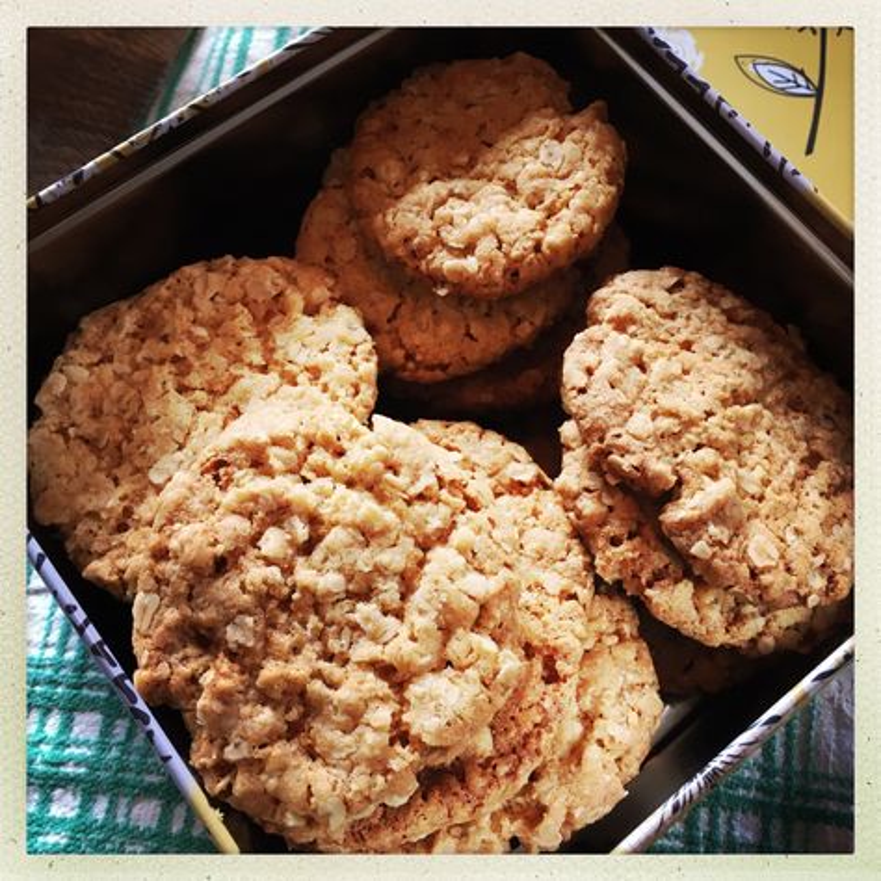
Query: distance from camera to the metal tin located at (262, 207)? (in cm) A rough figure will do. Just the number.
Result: 38
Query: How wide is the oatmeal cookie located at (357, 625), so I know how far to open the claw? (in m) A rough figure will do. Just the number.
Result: 0.08
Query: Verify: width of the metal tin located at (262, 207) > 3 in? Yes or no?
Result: yes
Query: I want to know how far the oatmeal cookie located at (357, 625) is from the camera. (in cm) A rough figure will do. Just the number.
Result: 32
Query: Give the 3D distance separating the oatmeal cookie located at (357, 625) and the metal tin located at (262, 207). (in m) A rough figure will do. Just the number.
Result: 0.11
